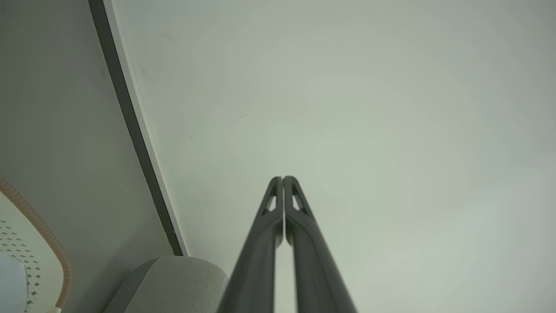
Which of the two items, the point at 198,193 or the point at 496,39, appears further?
the point at 198,193

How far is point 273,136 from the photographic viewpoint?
659mm

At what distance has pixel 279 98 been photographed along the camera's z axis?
0.60m

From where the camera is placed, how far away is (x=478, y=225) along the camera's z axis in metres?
0.79

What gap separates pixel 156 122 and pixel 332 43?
22.01 inches

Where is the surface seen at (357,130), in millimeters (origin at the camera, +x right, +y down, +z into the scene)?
(239, -109, 637)

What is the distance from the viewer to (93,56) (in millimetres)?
525

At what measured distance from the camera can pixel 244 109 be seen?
0.62m

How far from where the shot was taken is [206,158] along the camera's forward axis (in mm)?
706

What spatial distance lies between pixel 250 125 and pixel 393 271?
0.91 m

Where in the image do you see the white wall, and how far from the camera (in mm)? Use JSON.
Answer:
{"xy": [369, 108], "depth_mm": 604}

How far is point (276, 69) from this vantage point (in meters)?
0.56

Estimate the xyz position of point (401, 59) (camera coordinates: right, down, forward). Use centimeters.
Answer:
(32.1, -27.7, 53.8)

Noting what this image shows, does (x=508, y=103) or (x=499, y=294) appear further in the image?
(x=499, y=294)

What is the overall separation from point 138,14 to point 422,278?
1.45 metres

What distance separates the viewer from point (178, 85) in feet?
1.95

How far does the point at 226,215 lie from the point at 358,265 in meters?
0.62

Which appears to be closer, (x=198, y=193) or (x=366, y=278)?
(x=198, y=193)
